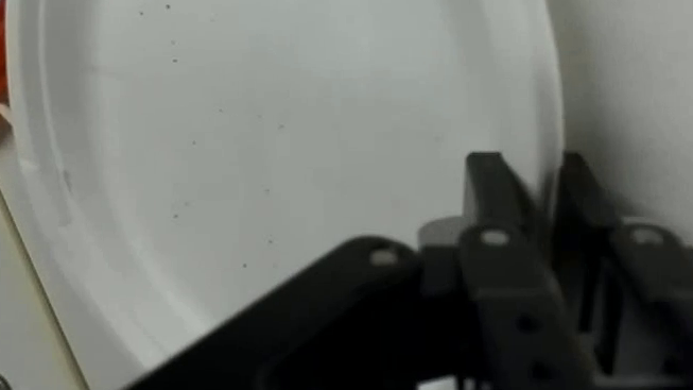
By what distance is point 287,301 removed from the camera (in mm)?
112

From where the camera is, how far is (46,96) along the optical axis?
0.890 ft

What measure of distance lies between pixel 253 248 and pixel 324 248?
2.9 cm

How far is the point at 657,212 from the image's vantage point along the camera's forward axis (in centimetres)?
16.5

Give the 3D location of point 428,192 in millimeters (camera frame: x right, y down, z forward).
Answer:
(21, -1, 197)

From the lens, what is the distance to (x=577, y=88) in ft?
0.561

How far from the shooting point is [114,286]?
276mm

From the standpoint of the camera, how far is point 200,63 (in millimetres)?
244

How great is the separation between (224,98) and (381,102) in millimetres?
61

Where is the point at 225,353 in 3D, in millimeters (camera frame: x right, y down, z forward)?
(-15, 20, 101)

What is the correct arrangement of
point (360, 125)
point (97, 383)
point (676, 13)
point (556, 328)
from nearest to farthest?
point (556, 328)
point (676, 13)
point (360, 125)
point (97, 383)

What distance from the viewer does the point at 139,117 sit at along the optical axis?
26.6 cm

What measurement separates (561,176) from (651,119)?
0.025 meters

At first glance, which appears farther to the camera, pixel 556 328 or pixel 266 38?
pixel 266 38

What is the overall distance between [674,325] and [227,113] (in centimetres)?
16.7

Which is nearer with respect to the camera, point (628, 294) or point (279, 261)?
point (628, 294)

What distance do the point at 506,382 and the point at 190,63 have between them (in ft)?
0.601

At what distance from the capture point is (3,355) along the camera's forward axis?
0.412 metres

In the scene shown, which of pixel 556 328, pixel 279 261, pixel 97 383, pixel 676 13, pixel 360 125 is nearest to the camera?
pixel 556 328

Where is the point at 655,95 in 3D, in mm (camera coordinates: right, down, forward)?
(65, -21, 160)

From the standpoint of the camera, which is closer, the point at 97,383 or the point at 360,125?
the point at 360,125

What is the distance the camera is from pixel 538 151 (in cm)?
15.9

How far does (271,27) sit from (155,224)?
3.49 inches
